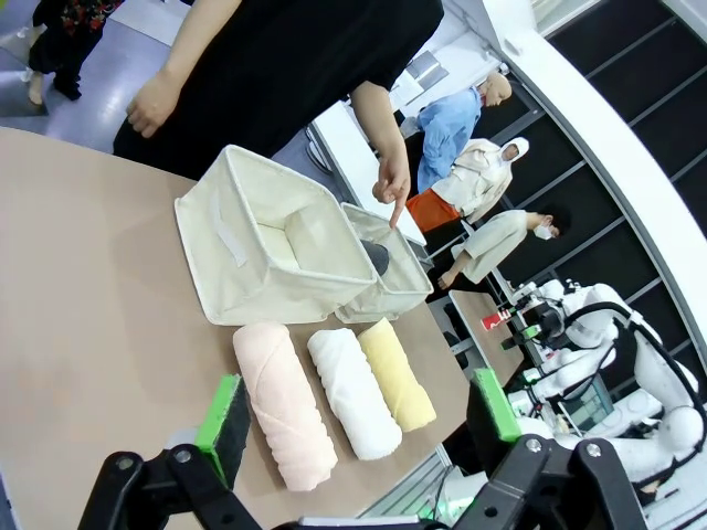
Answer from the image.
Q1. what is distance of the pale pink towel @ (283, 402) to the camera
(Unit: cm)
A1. approx. 45.1 cm

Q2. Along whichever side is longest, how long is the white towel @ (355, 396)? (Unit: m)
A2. approx. 0.214 m

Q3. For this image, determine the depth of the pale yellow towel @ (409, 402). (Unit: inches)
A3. approx. 27.3 in

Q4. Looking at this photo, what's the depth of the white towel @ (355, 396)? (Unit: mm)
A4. approx. 574 mm

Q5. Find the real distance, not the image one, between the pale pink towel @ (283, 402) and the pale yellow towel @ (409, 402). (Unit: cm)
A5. approx. 31.6 cm

